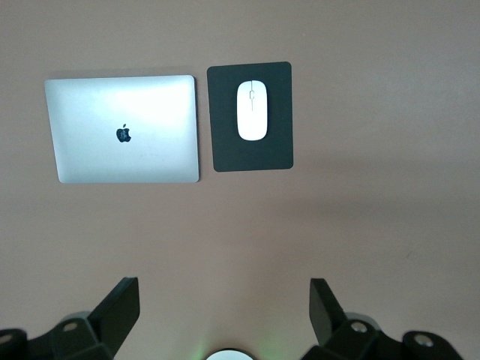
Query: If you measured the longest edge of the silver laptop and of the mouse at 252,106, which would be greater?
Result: The silver laptop
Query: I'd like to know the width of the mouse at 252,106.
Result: 2.3 inches
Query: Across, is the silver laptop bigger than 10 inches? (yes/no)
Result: No
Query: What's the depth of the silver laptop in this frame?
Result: 23.2 inches
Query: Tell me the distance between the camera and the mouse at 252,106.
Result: 22.2 inches
